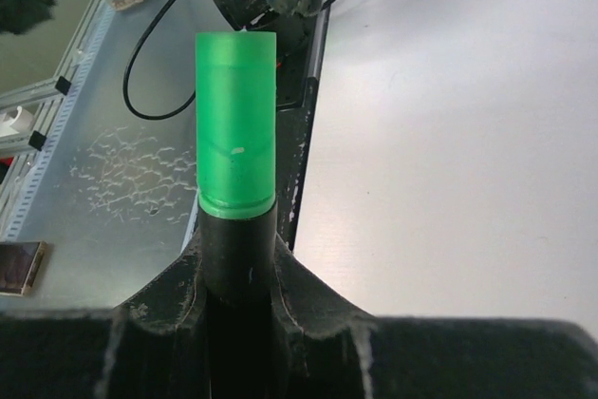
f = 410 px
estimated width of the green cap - 1.4 cm
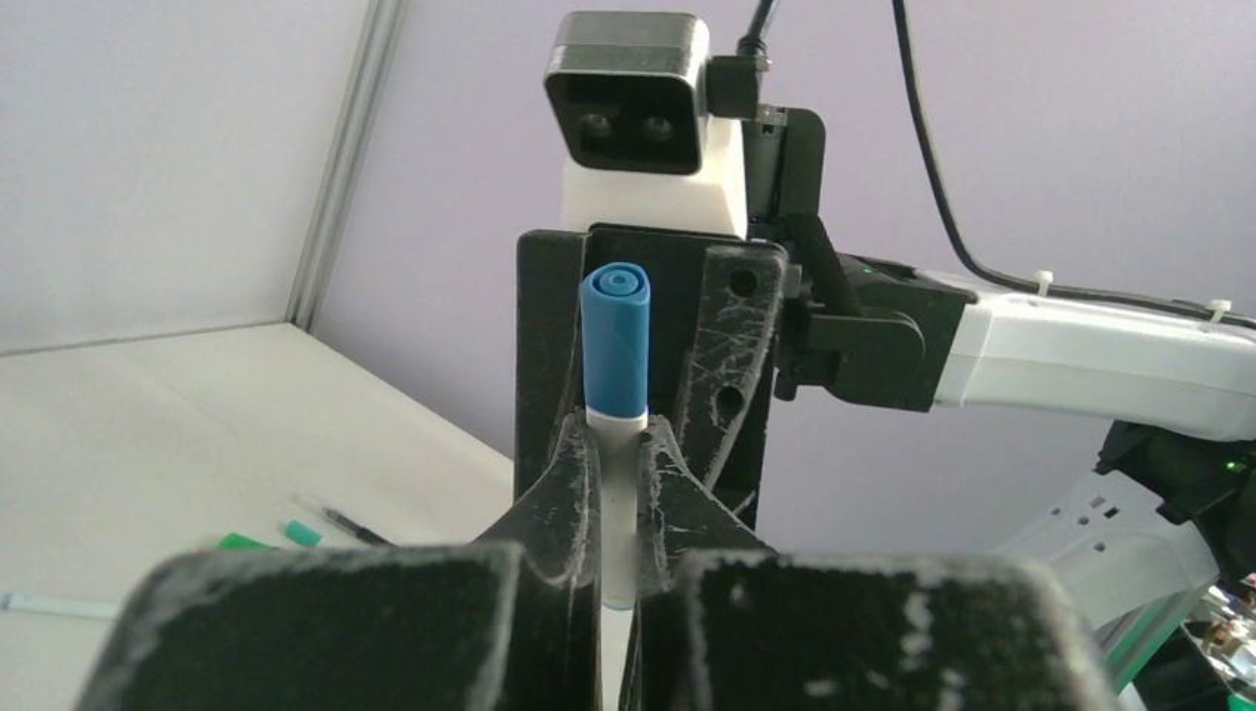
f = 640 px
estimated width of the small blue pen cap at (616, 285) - 1.2 cm
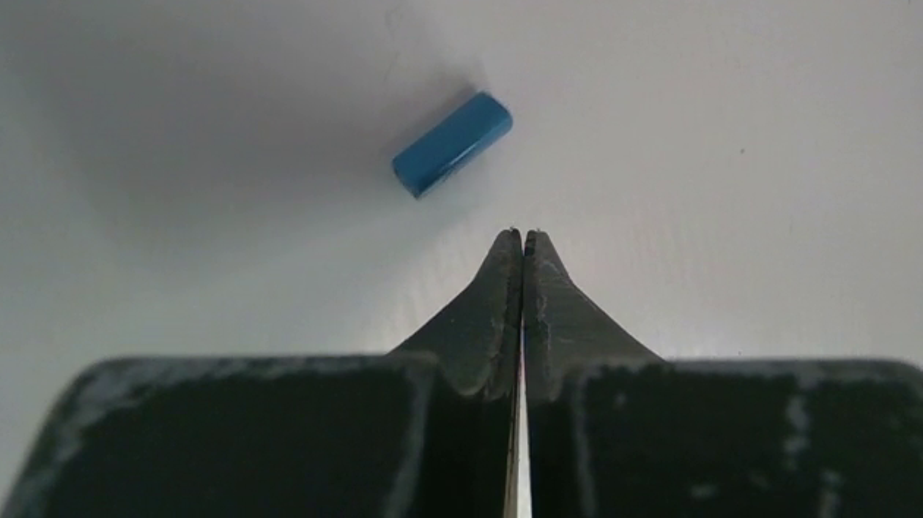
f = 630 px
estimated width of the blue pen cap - 1.2 cm
